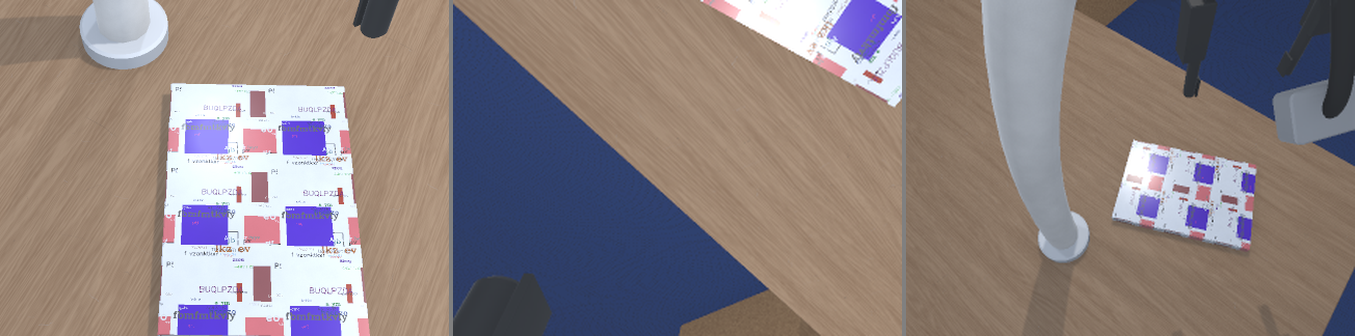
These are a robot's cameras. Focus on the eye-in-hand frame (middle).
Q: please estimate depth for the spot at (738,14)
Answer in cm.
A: 36.8 centimeters
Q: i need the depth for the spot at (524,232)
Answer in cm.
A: 194.3 centimeters
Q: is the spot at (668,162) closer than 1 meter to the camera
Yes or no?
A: Yes
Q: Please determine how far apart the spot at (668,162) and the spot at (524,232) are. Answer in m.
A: 1.554 meters
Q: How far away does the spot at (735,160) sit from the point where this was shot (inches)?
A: 18.7 inches
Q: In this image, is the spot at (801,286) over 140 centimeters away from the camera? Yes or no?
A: No
